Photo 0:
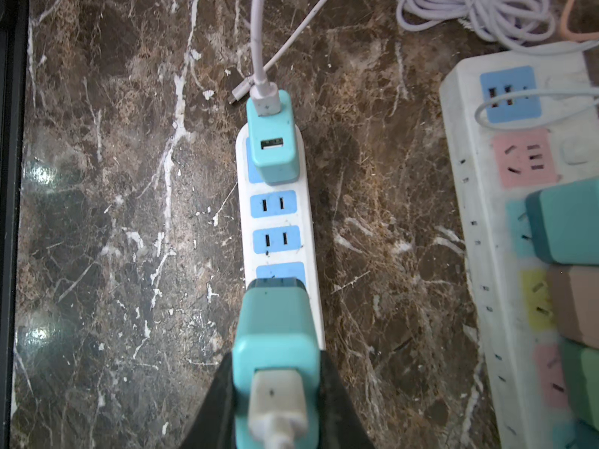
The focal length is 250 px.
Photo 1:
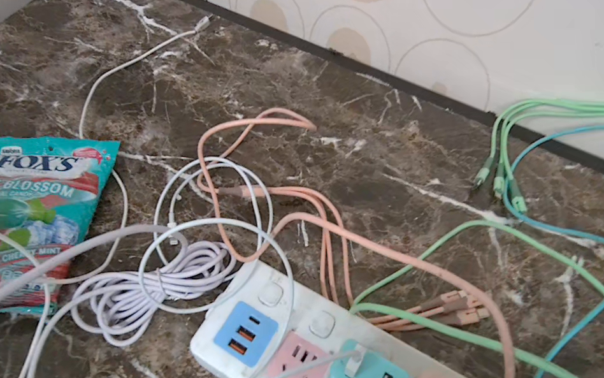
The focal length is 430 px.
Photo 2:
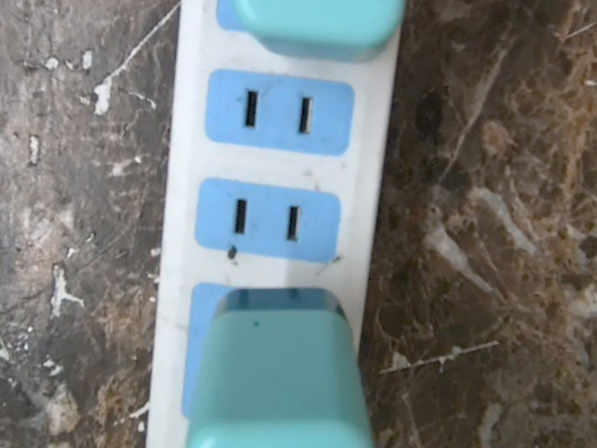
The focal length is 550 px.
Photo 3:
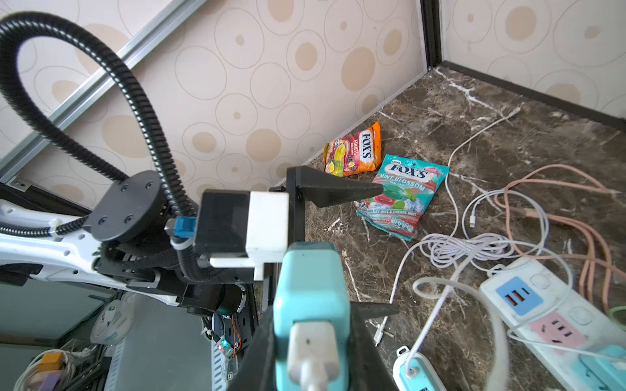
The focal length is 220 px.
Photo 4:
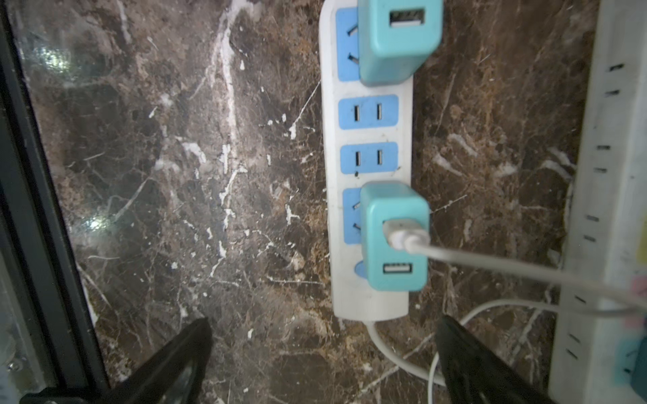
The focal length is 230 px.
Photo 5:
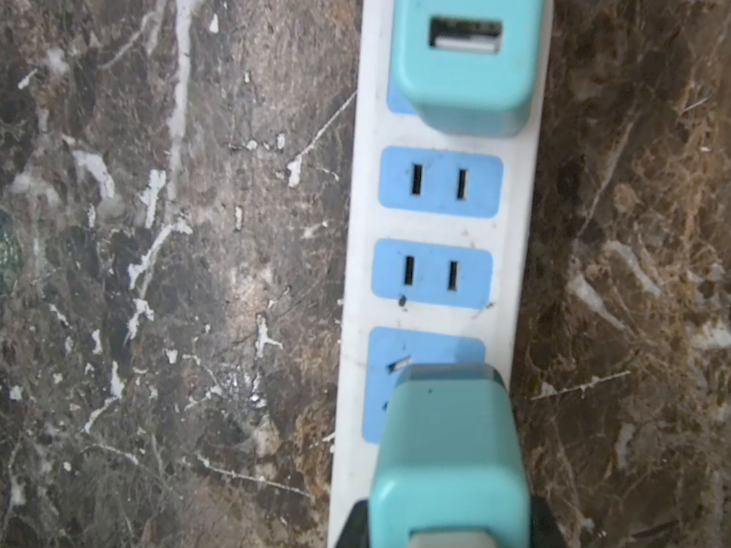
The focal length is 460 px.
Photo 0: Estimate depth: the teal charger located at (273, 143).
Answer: approximately 0.139 m
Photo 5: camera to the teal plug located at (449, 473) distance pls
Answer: approximately 0.071 m
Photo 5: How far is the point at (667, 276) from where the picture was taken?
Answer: approximately 0.136 m
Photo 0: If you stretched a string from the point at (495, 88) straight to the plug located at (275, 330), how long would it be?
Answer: approximately 0.211 m
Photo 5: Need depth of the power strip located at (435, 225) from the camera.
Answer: approximately 0.126 m
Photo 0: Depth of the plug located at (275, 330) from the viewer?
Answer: approximately 0.073 m
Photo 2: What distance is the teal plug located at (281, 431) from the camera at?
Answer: approximately 0.073 m
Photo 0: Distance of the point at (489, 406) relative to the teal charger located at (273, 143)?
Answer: approximately 0.227 m
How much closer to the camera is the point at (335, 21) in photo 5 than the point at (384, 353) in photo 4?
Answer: 0.031 m
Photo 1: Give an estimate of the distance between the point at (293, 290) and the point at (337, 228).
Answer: approximately 0.076 m
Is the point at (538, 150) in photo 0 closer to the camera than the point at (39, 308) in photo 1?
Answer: yep
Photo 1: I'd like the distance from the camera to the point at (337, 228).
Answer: approximately 0.354 m
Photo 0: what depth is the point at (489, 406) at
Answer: approximately 0.192 m
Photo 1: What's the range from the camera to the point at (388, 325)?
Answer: approximately 0.306 m
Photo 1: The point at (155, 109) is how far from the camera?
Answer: approximately 0.451 m
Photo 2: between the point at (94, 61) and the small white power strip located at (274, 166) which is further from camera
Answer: the point at (94, 61)
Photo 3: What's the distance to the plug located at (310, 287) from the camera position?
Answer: approximately 0.075 m
